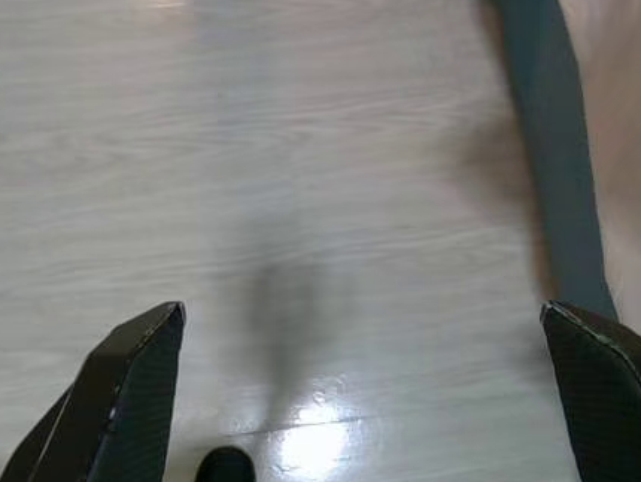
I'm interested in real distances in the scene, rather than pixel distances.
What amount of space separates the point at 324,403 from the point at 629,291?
1.148ft

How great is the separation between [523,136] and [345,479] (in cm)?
47.3

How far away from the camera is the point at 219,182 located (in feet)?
2.43

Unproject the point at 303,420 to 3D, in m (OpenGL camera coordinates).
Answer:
(-0.019, -0.205, -0.686)

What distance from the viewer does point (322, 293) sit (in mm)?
714

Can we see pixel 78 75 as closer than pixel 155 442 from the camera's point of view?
No

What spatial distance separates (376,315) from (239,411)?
0.634ft

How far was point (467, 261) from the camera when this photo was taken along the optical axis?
0.73 meters

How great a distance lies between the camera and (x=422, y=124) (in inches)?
30.58

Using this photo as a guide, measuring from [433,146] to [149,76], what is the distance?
38.2 cm

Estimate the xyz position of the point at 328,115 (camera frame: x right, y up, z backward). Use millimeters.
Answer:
(11, 161, -778)

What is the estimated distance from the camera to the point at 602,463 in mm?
88

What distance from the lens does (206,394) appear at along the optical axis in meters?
0.69

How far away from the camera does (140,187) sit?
2.427 ft

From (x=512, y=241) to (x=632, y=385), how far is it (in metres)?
0.68

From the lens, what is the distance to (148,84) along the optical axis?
0.79 meters

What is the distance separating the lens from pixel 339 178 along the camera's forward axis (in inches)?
29.48

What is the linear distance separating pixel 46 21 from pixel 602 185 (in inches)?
28.72

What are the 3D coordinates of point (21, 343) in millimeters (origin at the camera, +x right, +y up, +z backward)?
(-346, -119, -689)

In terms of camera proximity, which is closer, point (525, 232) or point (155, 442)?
point (155, 442)
